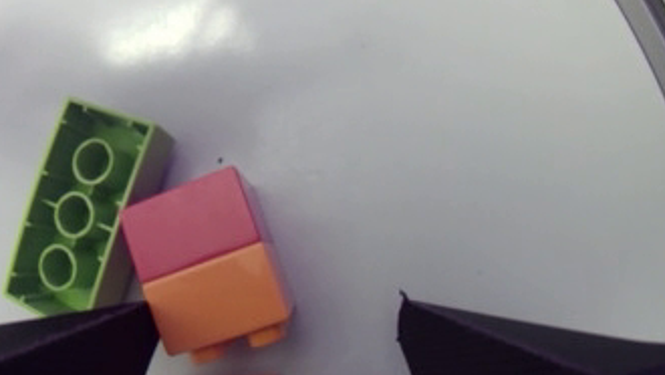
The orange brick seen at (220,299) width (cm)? 1.9 cm.
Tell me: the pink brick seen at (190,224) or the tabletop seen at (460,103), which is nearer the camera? The pink brick.
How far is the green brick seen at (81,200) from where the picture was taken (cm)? 12.4 cm.
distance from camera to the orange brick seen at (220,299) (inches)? 4.1 in.
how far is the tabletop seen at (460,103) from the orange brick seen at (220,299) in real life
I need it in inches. 3.7 in.
